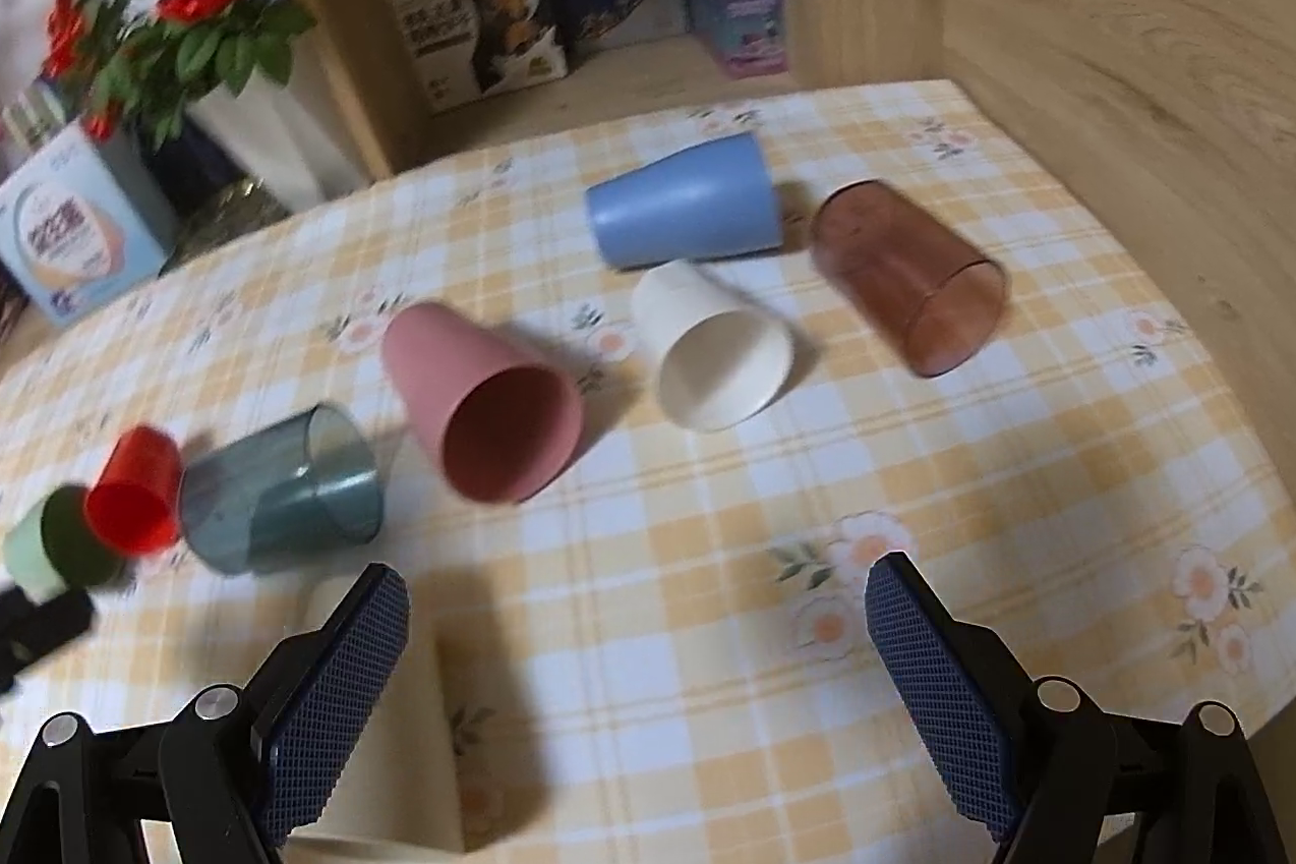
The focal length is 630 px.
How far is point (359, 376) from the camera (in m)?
0.371
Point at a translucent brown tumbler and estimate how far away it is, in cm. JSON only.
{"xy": [916, 279], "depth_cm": 25.9}
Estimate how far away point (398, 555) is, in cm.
28.5
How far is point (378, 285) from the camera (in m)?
0.430
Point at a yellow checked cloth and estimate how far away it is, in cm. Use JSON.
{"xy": [701, 789], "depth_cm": 20.0}
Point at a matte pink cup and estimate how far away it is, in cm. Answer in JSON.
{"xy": [497, 416], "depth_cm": 31.3}
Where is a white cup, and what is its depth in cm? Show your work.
Position in the image: (718, 357)
Edges: (631, 311), (772, 399)
Span in pixels = √((772 − 631)² + (399 − 311)²) = 166 px
Actual span ≈ 7.9 cm
Depth = focal length × actual span / span in pixels = 630 × 7.9 / 166 = 30.0 cm
